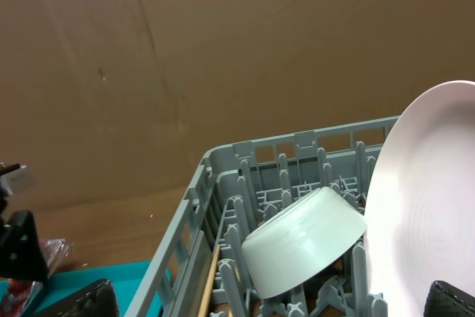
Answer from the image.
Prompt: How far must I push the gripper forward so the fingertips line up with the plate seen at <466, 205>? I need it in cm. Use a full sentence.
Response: Projected onto the approach axis, the distance from the fingertips to the plate seen at <466, 205> comes to 11.3 cm.

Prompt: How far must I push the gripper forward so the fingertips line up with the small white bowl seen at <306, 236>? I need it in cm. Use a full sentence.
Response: Projected onto the approach axis, the distance from the fingertips to the small white bowl seen at <306, 236> comes to 12.8 cm.

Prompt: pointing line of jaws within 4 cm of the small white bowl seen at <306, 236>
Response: no

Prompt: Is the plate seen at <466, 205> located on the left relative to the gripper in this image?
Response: no

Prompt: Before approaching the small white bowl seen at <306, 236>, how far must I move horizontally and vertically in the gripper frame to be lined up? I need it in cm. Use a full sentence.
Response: In the end effector's frame, pointing the fingers straight at the small white bowl seen at <306, 236> calls for a shift of 2.7 cm to the right and 6.7 cm down.

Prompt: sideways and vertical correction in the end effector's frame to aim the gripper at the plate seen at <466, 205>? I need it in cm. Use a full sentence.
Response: The in-plane displacement from the gripper axis to the plate seen at <466, 205> amounts to 12.8 cm to the right and 3.2 cm down.

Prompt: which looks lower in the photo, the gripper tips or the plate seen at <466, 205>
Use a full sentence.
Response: In the photo, the gripper tips appear lower than the plate seen at <466, 205>.

